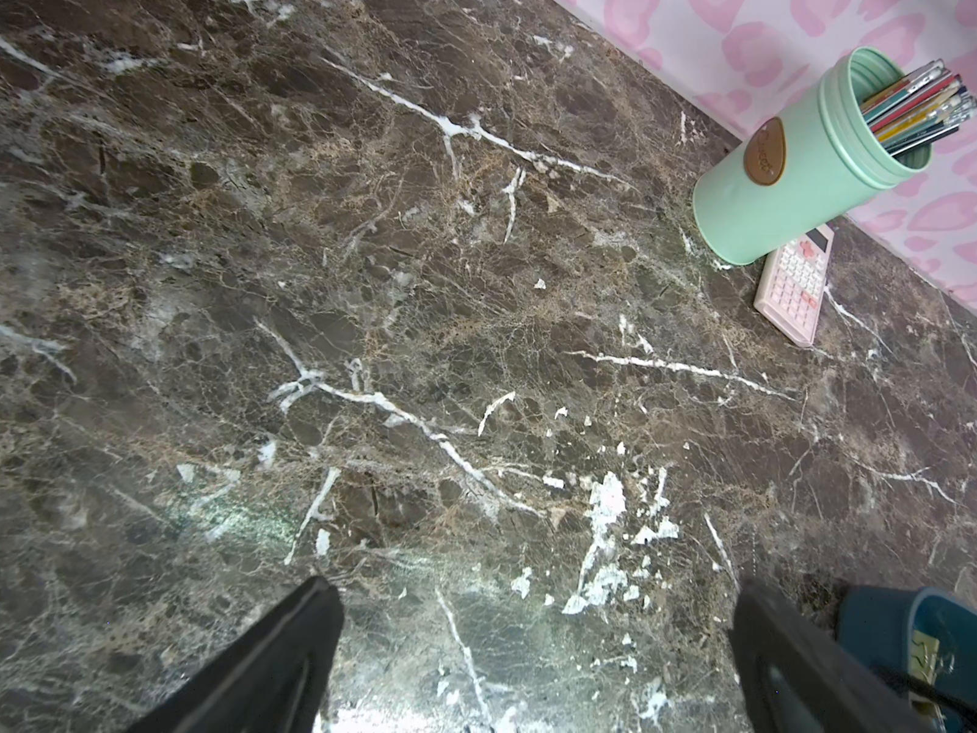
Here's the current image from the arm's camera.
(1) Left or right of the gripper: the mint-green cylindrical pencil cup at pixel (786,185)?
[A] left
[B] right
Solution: [B] right
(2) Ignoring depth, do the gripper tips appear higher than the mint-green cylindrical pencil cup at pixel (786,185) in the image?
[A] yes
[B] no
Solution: [B] no
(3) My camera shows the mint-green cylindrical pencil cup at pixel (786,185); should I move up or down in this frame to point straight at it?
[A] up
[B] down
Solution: [A] up
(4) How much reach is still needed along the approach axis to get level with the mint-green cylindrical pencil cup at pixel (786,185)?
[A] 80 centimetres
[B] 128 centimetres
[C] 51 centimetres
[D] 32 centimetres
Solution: [D] 32 centimetres
